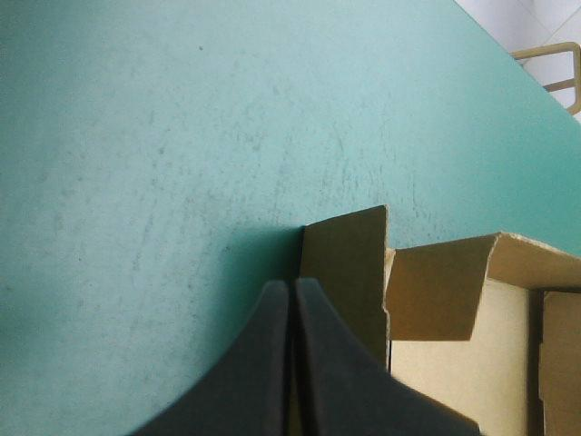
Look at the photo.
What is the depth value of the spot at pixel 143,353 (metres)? The depth is 0.265 metres.
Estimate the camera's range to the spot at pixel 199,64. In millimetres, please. That's 319 millimetres.
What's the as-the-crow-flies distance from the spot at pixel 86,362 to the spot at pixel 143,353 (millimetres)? It comes to 31 millimetres.
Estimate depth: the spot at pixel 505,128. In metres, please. Roughly 0.578 metres from the viewpoint.
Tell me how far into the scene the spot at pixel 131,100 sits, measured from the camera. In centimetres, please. Around 28.5 centimetres.
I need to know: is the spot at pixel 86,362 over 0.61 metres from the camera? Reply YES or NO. NO
